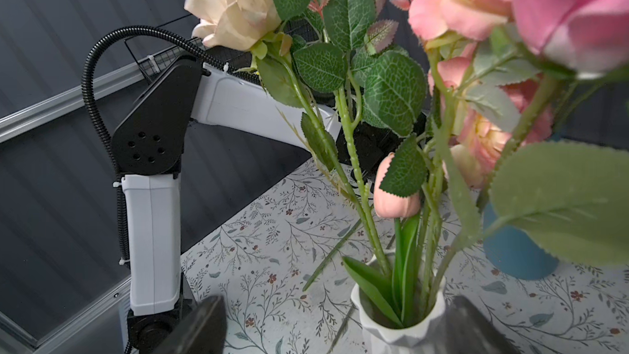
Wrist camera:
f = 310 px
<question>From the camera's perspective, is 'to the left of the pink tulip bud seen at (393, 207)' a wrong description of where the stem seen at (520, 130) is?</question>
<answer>yes</answer>
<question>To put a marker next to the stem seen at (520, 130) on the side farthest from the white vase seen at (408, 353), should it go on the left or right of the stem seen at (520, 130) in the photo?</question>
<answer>right</answer>
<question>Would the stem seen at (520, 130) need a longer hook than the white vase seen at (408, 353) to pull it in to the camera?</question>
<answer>no</answer>
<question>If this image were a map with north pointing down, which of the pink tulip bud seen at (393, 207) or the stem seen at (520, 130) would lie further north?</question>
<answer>the pink tulip bud</answer>
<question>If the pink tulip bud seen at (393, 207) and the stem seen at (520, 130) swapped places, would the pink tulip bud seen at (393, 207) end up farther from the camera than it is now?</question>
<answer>no</answer>
